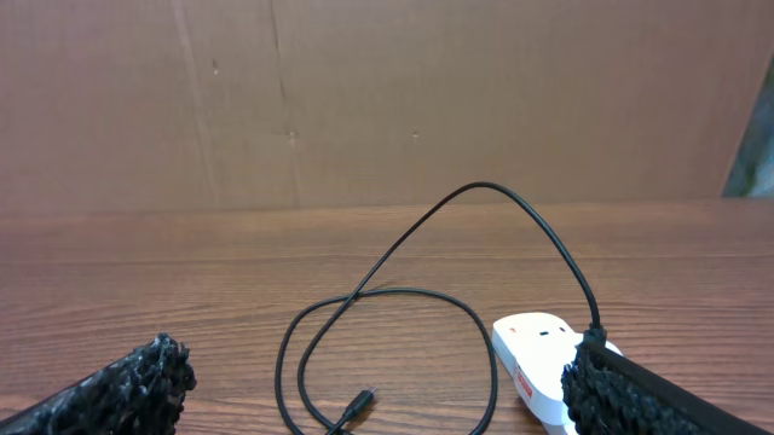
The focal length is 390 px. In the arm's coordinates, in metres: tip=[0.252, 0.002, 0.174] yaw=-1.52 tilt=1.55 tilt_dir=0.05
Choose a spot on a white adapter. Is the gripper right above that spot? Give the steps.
White adapter: pixel (536, 340)
Going straight down, the gripper lands: below the picture
Gap right in the picture ~ 0.115 m
Gap up in the picture ~ 0.172 m
Picture right, in the arm's axes = (cos(yaw), sin(yaw)) = (cos(-1.52), sin(-1.52)) = (0.051, -0.999)
Picture up, in the arm's axes = (-sin(yaw), cos(yaw)) = (0.999, 0.051)
Move = gap right * picture right + gap up * picture up = 0.115 * (0.051, -0.999) + 0.172 * (0.999, 0.051) = (0.178, -0.106) m
New position = tip + move = (0.252, 0.002) + (0.178, -0.106) = (0.430, -0.104) m
Length of the move = sqrt(0.178**2 + (-0.106)**2) = 0.207 m
Lined up (within 0.02 m)? 0.207 >= 0.02, so no
